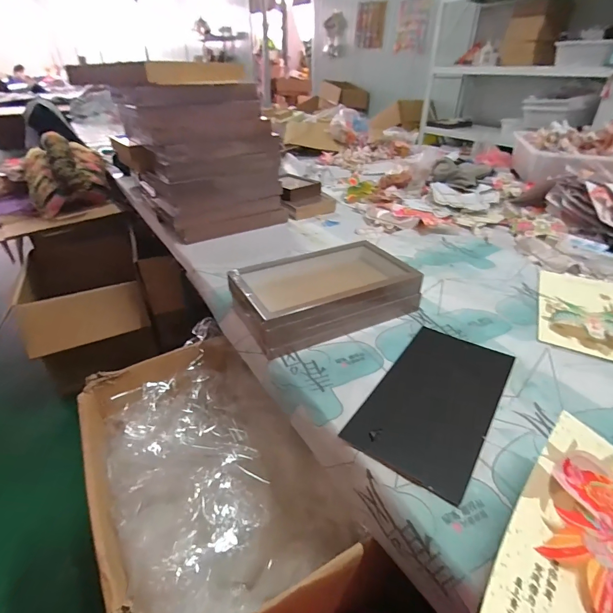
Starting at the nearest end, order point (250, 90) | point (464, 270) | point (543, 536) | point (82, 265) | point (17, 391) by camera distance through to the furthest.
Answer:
1. point (543, 536)
2. point (464, 270)
3. point (250, 90)
4. point (17, 391)
5. point (82, 265)

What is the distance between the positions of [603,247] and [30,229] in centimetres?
213.8

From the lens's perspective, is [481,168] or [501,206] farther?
[481,168]

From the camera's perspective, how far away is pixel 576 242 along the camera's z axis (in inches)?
41.59

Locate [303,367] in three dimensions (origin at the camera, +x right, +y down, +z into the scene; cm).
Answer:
(-0.5, 10.7, 64.5)

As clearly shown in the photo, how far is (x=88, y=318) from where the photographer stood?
1437 millimetres

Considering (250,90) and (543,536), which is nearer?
(543,536)

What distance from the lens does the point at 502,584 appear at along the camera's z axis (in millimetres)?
317

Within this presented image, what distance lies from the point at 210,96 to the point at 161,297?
0.685 metres

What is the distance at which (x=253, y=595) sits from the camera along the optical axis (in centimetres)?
62.5

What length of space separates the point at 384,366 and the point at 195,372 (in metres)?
0.411

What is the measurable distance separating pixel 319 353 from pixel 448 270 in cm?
47.9

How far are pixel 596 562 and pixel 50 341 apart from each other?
160.4 cm

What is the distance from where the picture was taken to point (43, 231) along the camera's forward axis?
1.623m

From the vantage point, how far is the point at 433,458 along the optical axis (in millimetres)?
494

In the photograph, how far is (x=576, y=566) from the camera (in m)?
0.338

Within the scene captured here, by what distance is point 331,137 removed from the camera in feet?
7.430

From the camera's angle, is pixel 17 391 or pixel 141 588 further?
pixel 17 391

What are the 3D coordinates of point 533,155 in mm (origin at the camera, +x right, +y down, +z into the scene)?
(932, -620, 1513)

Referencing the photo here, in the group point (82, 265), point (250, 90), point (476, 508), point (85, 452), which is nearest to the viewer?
point (476, 508)

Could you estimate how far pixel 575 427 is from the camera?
1.446 feet

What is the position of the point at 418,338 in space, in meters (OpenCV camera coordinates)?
(0.217, 0.062, 0.711)

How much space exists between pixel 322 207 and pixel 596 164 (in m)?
0.955
